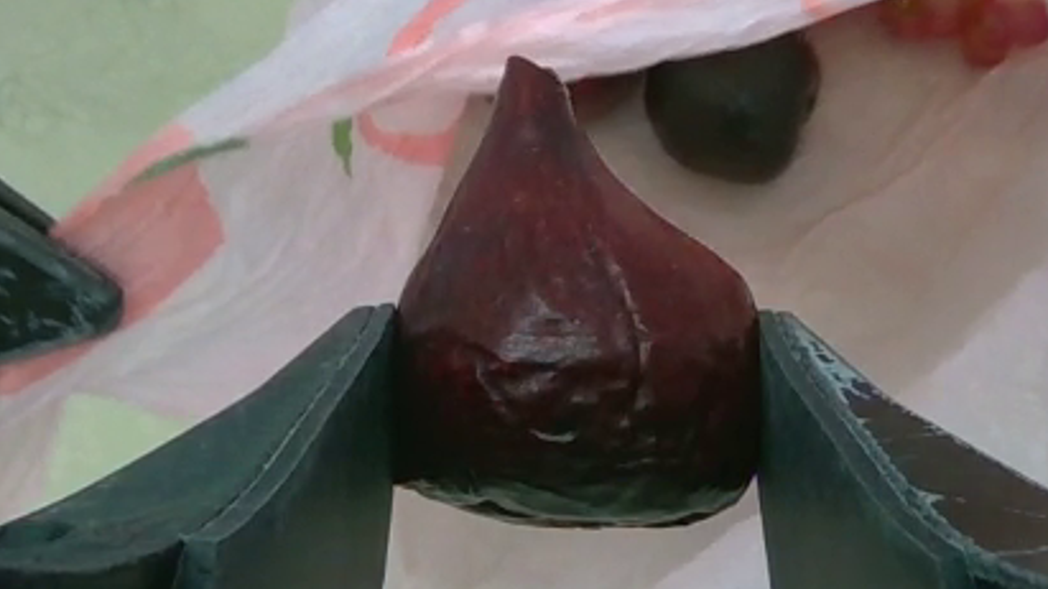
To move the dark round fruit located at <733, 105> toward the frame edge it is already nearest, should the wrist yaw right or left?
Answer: left
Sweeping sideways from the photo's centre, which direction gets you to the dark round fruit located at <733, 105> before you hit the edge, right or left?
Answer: right
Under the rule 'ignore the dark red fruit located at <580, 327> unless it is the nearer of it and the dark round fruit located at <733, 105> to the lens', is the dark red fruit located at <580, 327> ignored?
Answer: no
